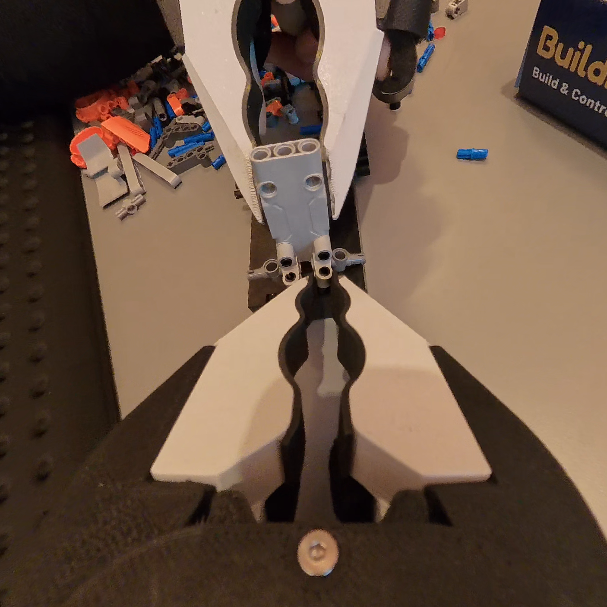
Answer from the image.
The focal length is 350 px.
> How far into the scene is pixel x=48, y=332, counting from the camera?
Pixel x=48, y=332 sits about 207 mm away.
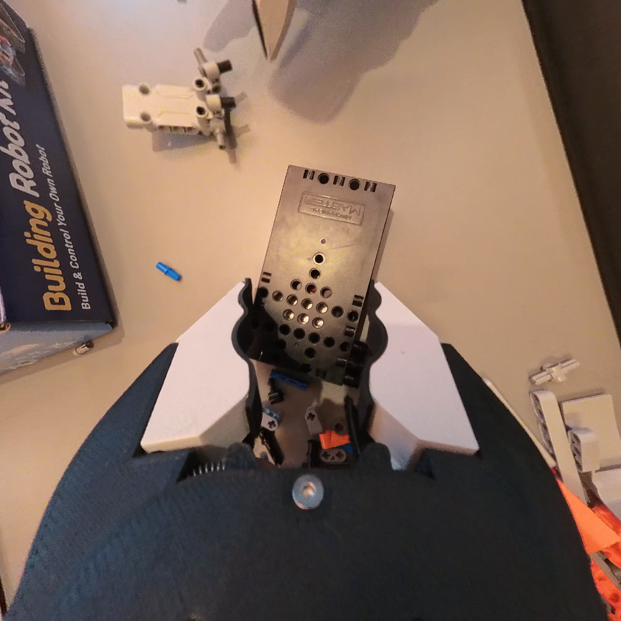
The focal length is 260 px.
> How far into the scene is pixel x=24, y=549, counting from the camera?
Pixel x=24, y=549 sits about 183 mm away.
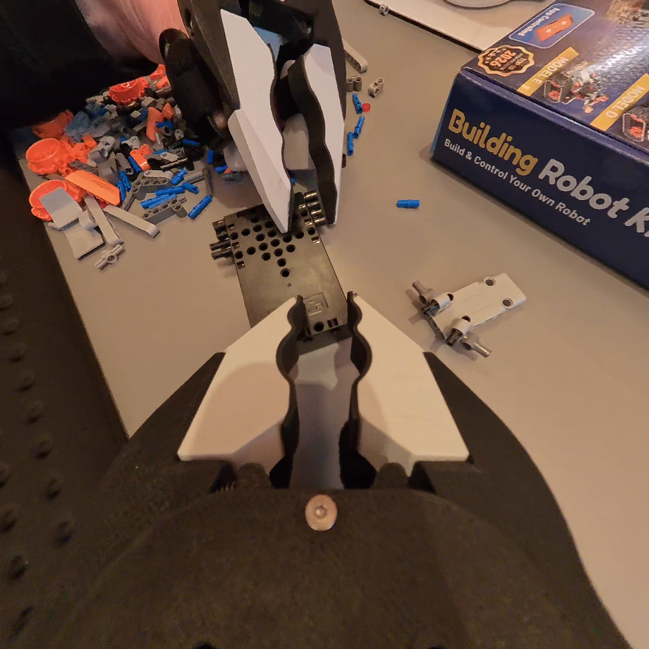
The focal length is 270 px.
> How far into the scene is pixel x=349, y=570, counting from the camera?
Pixel x=349, y=570 sits about 43 mm away.
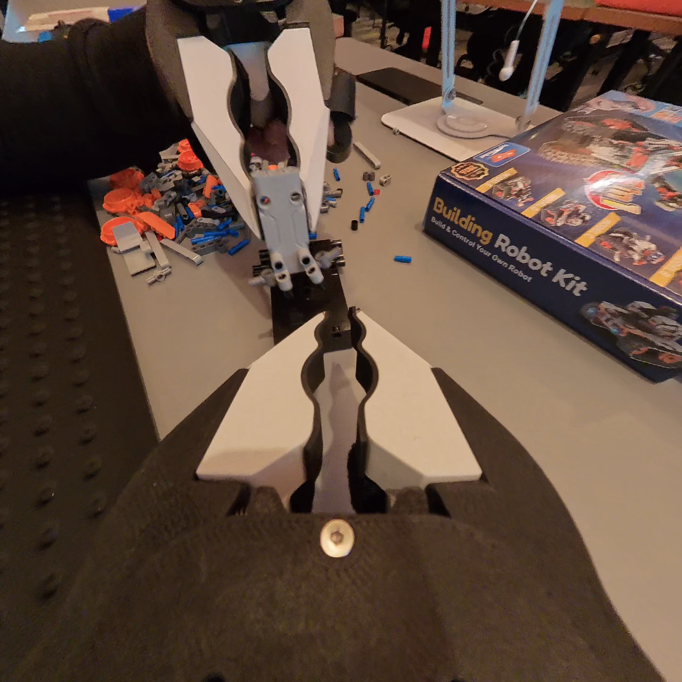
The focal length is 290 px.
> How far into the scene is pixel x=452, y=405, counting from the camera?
Pixel x=452, y=405 sits about 81 mm away.
